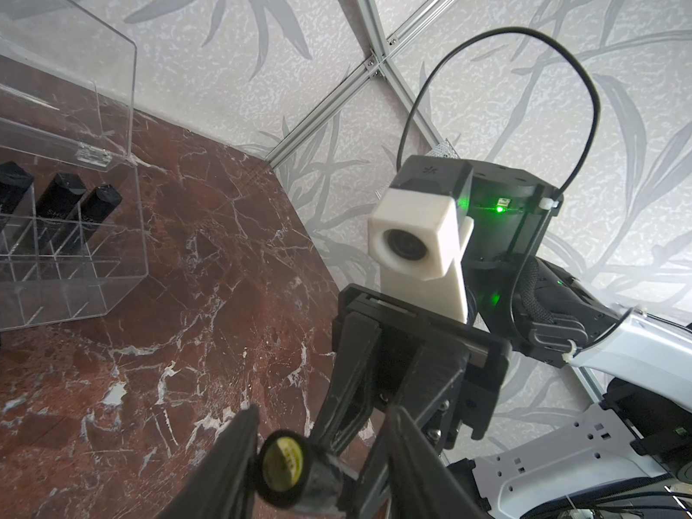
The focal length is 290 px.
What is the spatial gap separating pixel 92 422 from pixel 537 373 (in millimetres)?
818

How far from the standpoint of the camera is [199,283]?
1.209 feet

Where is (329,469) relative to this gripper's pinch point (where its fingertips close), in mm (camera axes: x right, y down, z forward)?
(3, 15, 1)

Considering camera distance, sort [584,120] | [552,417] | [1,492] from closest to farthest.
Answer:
[1,492] < [584,120] < [552,417]

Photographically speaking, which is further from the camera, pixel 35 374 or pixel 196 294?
pixel 196 294

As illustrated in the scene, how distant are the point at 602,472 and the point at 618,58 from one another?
70.6 centimetres

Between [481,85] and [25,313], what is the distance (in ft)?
2.801

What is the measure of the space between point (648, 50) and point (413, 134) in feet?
1.450

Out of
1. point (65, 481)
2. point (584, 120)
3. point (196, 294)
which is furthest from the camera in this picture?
point (584, 120)

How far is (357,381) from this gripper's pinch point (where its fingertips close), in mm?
60

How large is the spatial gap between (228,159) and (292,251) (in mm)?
231

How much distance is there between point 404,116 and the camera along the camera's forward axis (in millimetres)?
754

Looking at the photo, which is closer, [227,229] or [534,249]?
[534,249]

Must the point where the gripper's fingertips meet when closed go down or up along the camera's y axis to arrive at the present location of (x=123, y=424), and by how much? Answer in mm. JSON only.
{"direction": "down", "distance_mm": 77}

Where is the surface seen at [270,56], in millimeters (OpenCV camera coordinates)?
(-153, -377, 564)

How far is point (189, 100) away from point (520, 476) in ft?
2.536

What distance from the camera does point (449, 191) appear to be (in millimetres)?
123

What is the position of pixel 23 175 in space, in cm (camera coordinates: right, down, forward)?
(-22.2, -5.4, 18.0)

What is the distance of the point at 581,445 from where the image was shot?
37.7 centimetres

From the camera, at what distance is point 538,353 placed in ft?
0.766

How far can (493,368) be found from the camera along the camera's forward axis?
0.159 metres

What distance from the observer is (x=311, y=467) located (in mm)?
83

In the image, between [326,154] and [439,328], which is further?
[326,154]

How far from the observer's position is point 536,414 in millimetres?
720

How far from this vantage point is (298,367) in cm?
45.9

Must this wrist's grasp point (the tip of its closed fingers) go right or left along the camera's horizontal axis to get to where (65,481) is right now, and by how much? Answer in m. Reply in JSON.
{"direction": "left", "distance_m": 0.182}

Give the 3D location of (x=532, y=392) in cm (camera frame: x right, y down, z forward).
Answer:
(42.8, 28.8, 71.9)
